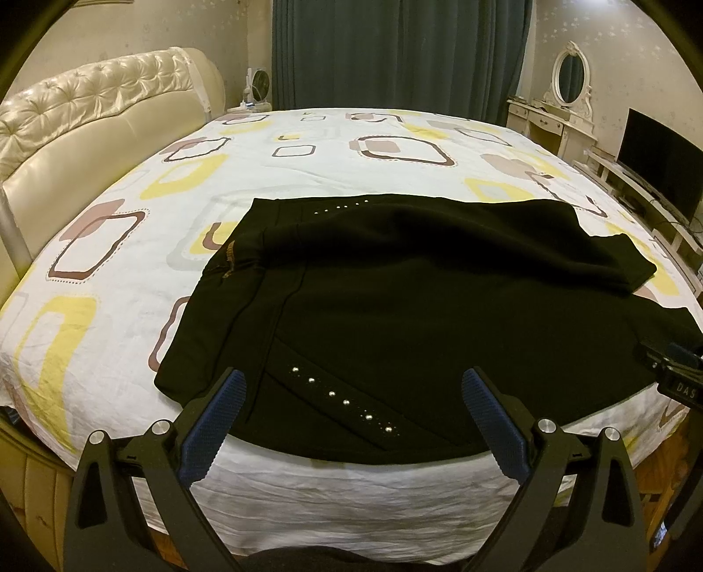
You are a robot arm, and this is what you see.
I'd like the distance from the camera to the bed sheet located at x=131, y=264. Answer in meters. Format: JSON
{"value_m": 0.297}
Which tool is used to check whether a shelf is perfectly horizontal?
a spirit level
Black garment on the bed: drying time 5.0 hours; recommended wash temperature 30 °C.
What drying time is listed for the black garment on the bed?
The listed drying time for the black garment is 5.0 hours.
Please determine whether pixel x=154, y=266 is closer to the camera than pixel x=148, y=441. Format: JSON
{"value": false}
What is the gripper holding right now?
nothing
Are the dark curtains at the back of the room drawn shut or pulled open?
drawn shut
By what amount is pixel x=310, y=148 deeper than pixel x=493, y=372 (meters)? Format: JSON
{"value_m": 0.430}
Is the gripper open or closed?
The gripper is open, with its two fingers spread apart.
